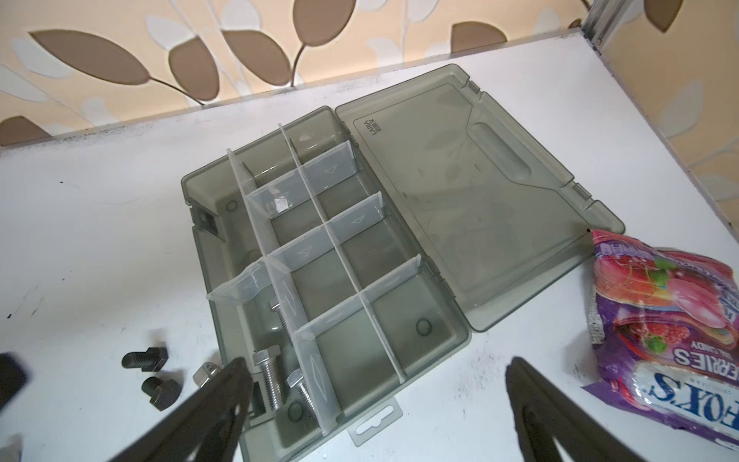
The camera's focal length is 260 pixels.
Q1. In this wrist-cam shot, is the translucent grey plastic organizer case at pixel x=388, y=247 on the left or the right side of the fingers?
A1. right

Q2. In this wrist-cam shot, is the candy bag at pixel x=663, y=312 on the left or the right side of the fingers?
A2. right

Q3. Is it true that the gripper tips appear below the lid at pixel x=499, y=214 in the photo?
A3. yes

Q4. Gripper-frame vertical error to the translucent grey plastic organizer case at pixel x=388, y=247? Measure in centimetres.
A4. down by 6.7

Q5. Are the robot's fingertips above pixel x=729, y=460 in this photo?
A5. yes

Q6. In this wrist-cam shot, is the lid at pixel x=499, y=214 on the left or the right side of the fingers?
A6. right

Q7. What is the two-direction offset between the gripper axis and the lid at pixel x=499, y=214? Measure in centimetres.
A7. right by 14.3, then down by 3.8

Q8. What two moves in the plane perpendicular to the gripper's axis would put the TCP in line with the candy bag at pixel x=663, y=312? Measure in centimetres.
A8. right by 23.3, then down by 6.6

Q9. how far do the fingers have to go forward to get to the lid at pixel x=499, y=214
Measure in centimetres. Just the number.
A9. 21.1

